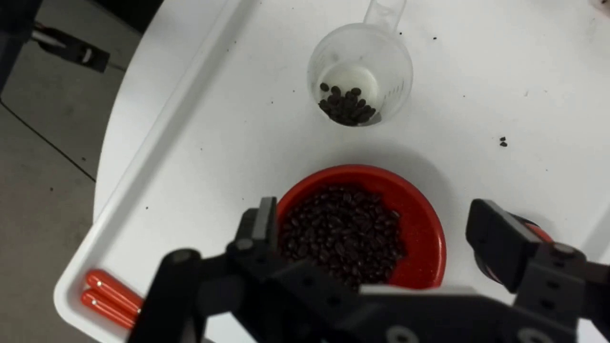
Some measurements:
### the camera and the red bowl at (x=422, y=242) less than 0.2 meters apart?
nope

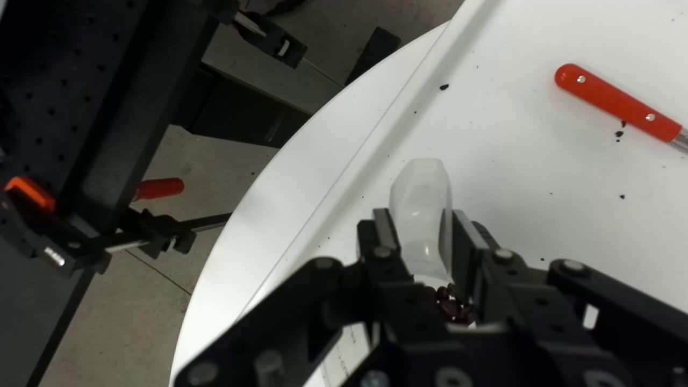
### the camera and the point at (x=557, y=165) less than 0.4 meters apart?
yep

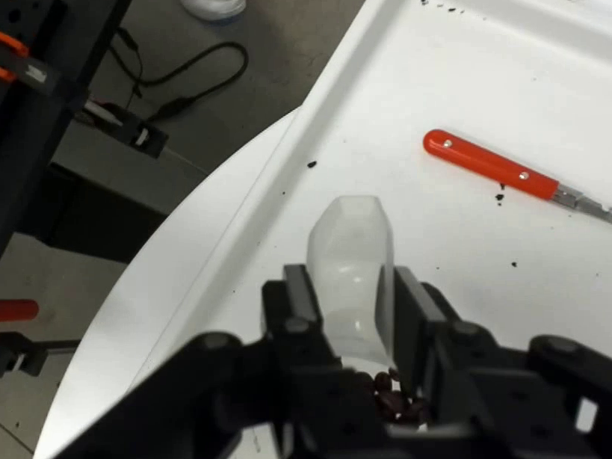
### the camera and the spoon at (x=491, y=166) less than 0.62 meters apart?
yep

